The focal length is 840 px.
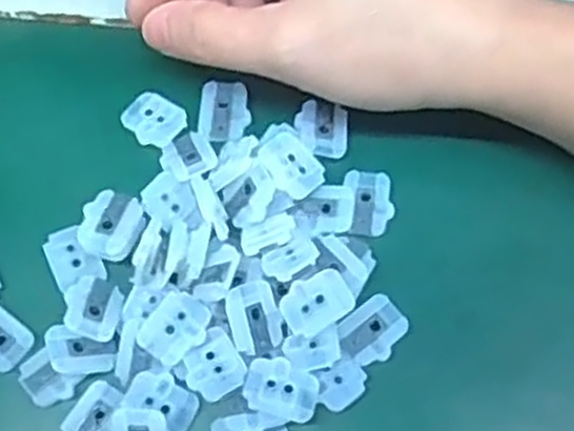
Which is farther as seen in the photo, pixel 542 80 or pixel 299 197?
pixel 299 197

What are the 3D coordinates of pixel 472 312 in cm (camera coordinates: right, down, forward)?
(6.0, 3.1, 26.6)

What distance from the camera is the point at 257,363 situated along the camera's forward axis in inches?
9.88

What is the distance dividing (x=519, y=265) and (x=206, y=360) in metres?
0.105

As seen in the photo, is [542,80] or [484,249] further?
[484,249]

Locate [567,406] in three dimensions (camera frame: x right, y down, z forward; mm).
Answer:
(87, 59, 255)

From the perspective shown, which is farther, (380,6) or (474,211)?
(474,211)

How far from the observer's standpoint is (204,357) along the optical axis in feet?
0.828

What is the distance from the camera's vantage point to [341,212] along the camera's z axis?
0.273 meters

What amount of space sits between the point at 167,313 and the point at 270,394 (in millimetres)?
41

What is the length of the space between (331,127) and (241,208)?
1.66 inches

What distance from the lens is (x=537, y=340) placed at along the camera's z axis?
26.2 cm

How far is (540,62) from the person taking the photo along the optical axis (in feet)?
0.785

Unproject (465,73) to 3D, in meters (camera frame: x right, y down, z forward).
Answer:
(0.052, -0.042, 0.244)

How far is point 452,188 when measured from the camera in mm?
278

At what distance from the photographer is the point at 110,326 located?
26.1 cm

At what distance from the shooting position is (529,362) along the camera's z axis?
261 millimetres

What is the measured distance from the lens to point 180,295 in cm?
25.9

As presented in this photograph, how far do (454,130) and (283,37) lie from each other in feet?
0.237

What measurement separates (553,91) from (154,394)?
14.8 cm
